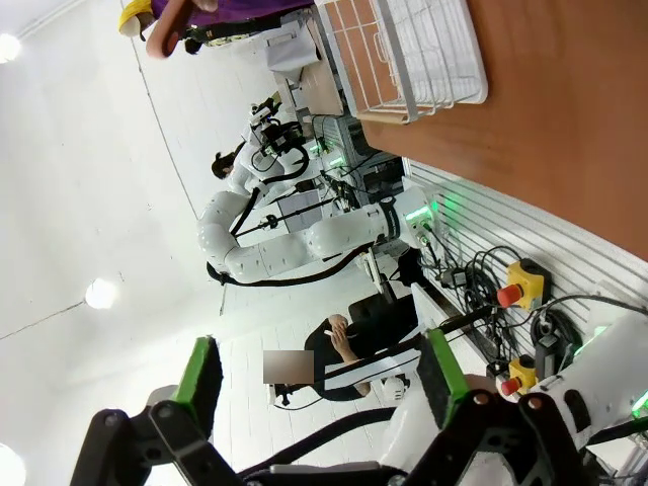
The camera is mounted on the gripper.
measured depth of the point at 337,88 (cm) = 188
distance from camera to the point at 581,59 (cm) = 29
the point at 339,148 distance from lens (cm) = 215
the point at 392,352 depth value (cm) = 79
the point at 619,293 z distance from camera (cm) = 43
camera-to-point at 500,102 distance (cm) = 47
depth to the point at 228,348 (cm) = 388
Euclidean distance the point at 339,148 to the point at 581,59 (cm) = 191
